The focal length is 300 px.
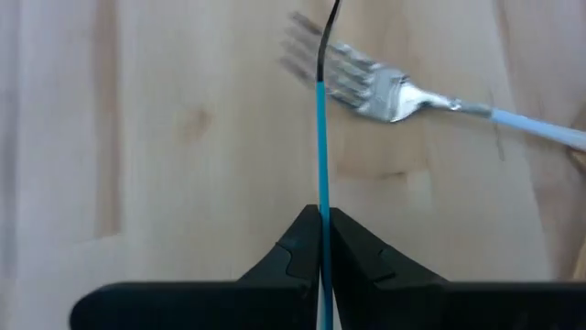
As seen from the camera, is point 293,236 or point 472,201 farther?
point 472,201

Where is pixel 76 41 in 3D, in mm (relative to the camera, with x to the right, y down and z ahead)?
(-99, -57, 132)

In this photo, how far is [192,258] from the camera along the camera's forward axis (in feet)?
0.395

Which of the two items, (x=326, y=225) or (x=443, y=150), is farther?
(x=443, y=150)

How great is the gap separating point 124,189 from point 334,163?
89mm

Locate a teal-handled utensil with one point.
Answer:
[321,137]

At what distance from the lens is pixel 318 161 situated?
128mm

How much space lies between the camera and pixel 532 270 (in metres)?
0.125

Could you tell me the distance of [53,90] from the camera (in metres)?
0.128

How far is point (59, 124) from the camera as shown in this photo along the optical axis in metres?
0.126

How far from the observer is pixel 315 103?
13.2 cm

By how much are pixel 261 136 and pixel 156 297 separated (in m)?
0.099

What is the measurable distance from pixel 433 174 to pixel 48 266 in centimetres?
16.4

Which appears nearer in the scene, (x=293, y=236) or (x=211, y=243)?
(x=293, y=236)

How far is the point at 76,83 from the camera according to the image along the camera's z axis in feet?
0.424

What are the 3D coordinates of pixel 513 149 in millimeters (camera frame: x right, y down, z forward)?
(98, -8, 133)

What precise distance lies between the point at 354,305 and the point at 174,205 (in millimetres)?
85

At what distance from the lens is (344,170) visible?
0.128 metres
